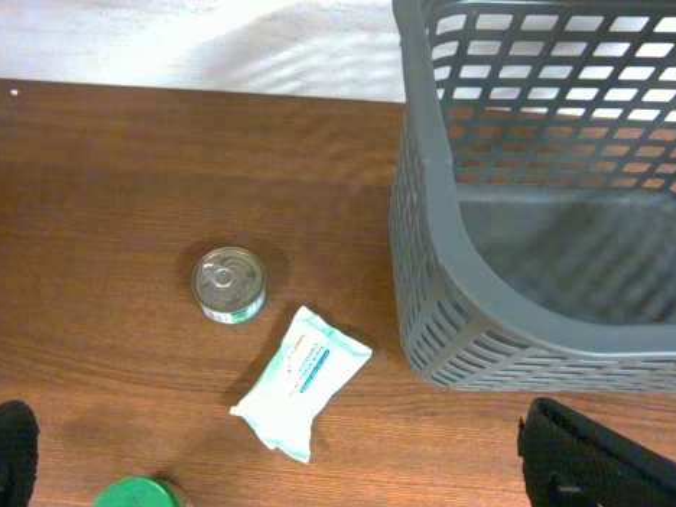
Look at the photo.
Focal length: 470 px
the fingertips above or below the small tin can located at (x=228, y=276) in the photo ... below
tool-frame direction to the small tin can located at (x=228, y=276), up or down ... down
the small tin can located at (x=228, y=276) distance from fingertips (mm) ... 396
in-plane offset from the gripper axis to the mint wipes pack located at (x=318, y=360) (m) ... right by 0.022, then down by 0.211
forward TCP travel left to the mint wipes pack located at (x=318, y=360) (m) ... 0.291
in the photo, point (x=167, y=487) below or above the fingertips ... below
